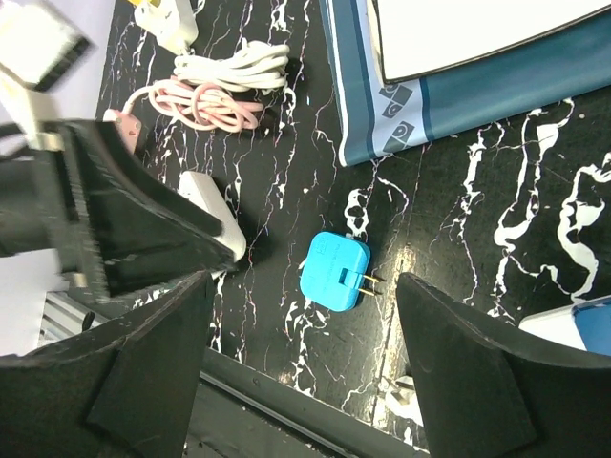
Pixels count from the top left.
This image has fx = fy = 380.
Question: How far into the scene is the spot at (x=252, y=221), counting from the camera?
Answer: Roughly 41.8 centimeters.

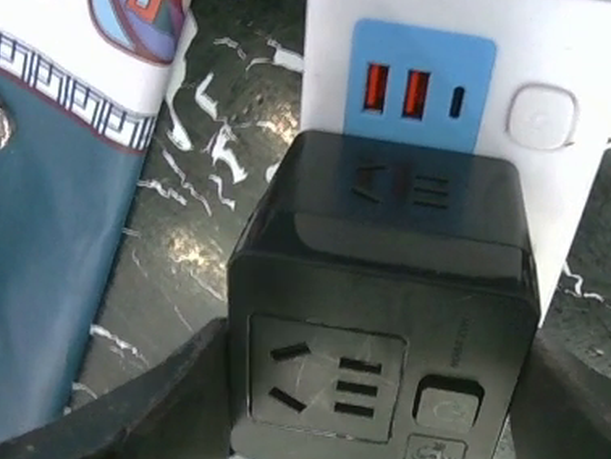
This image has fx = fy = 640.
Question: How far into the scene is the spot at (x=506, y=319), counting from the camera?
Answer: Roughly 11.2 centimeters.

